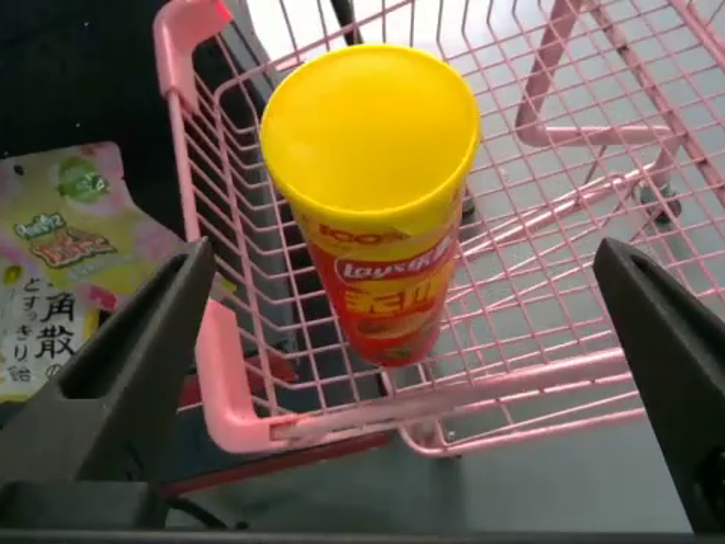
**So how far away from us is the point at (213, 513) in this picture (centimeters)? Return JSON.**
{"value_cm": 95.9}

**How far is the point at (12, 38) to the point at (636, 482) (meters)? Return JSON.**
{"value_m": 1.021}

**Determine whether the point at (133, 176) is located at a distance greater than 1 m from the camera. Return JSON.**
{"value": false}

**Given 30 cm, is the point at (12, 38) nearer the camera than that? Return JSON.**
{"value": false}

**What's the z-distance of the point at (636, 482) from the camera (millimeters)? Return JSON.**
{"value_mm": 821}

